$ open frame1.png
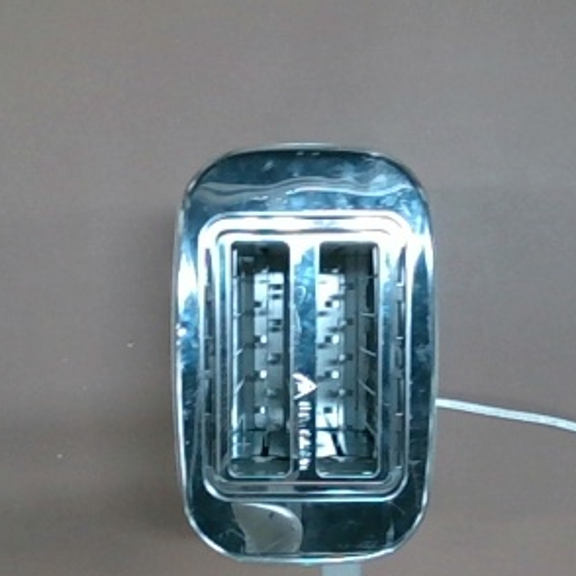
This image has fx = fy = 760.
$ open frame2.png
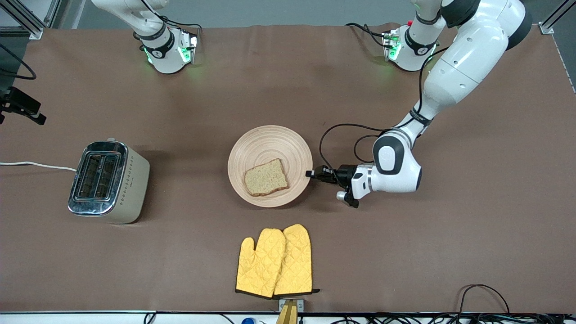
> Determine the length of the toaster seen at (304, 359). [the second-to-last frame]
0.244 m
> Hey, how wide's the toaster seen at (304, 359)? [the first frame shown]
0.154 m
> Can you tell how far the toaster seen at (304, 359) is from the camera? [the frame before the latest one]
0.446 m
